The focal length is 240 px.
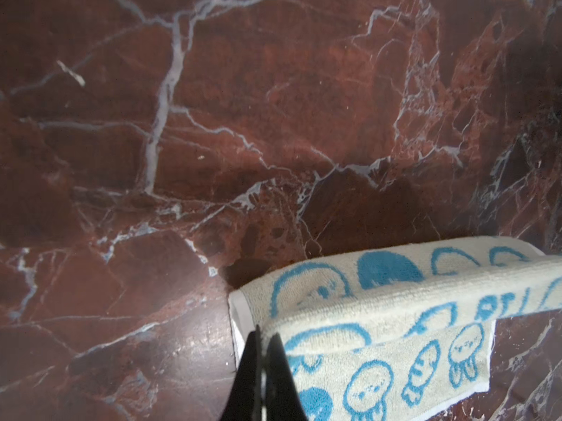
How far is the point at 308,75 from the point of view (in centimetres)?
14.2

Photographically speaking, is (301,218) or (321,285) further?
(301,218)

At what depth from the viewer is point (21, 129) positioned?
0.312 ft

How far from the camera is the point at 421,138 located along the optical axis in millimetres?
185

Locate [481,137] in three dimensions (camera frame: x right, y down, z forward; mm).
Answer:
(166, -57, 210)

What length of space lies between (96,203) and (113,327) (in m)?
0.064

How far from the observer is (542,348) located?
1.070 ft

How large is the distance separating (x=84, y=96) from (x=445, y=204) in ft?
0.833

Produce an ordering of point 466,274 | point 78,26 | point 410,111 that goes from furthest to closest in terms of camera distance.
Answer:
point 410,111, point 466,274, point 78,26

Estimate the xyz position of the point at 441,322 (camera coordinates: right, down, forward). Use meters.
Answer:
(0.086, 0.057, 0.134)

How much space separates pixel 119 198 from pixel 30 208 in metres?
0.037

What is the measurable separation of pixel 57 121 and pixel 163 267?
0.266ft

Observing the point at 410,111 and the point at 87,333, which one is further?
the point at 410,111

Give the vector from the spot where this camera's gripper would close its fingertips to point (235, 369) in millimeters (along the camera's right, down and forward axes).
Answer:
(-24, 50, 63)

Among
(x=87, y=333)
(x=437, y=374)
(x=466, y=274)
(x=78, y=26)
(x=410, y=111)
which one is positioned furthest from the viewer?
(x=437, y=374)

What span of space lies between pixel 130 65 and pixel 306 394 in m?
0.200

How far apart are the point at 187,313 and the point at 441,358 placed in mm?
195

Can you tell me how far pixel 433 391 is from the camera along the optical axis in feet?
0.680

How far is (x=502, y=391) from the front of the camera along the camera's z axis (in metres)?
0.306

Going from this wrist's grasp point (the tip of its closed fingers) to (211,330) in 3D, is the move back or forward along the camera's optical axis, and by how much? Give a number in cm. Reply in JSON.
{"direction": "forward", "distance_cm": 5.2}

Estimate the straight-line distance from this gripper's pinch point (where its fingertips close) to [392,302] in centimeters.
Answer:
6.5

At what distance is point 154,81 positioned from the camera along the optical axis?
0.112m

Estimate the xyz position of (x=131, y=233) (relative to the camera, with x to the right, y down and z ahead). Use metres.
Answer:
(-0.079, 0.011, 0.119)

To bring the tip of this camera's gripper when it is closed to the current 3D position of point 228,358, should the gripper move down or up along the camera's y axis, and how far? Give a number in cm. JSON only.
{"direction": "down", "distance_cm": 4.1}

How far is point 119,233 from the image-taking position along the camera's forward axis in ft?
0.384

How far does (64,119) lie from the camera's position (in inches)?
3.95

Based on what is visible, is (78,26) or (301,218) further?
(301,218)
